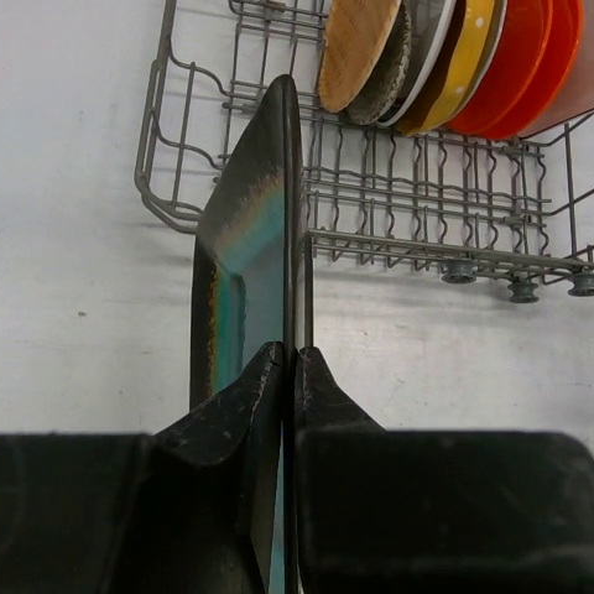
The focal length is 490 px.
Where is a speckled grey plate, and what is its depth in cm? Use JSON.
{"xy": [381, 89], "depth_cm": 42.3}
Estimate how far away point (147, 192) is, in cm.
40.6
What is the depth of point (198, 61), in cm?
50.7
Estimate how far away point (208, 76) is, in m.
0.50
